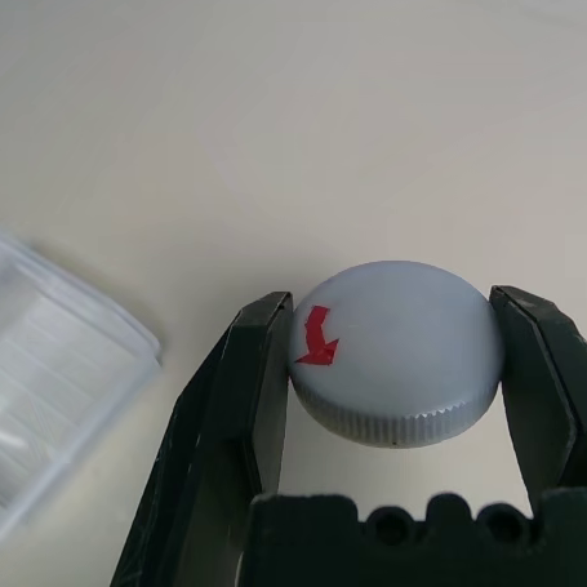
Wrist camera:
Does the round grey cap measure less than 1.9 centimetres from side to side? Reply YES or NO.
NO
